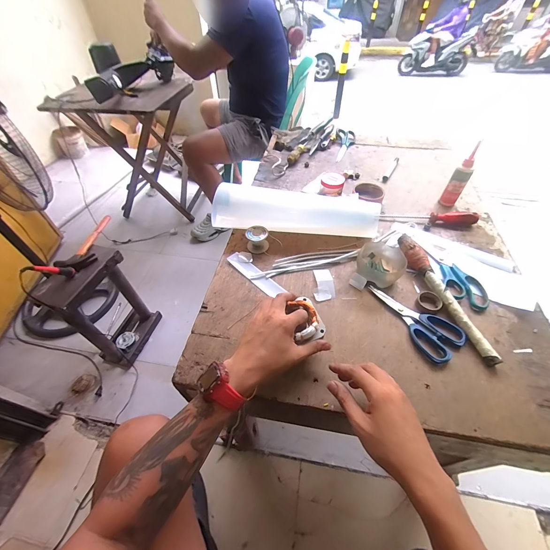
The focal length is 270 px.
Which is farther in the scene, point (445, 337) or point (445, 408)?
point (445, 337)

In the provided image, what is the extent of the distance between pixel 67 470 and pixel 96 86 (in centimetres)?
131.9

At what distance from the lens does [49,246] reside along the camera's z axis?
1568 mm

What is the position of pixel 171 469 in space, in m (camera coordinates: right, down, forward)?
(-0.121, 0.229, 0.316)

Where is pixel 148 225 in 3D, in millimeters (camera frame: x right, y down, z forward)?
(-802, -318, 1710)

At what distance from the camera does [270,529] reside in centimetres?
68.4

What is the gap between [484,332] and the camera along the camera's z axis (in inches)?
19.09

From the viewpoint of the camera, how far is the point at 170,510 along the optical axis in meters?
0.323

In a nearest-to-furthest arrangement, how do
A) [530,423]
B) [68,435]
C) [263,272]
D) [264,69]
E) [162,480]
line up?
[162,480]
[530,423]
[263,272]
[68,435]
[264,69]

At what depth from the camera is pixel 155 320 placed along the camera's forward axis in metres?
1.260

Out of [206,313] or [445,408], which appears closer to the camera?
[445,408]

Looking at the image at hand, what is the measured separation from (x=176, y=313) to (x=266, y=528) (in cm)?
93.0

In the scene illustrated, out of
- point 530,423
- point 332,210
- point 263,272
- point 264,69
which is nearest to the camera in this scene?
point 530,423

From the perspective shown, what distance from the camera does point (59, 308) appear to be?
2.676ft

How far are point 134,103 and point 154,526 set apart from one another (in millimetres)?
1349

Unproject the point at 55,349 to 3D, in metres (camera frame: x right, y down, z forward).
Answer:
(-1.059, 0.359, 1.296)

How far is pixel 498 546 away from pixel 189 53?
1.784 metres

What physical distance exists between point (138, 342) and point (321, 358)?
40.36 inches

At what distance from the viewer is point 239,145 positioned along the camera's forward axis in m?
1.311

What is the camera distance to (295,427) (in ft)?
3.164

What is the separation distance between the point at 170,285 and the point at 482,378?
1.279 m

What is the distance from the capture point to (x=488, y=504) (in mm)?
703

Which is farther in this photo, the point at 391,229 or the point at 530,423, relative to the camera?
the point at 391,229
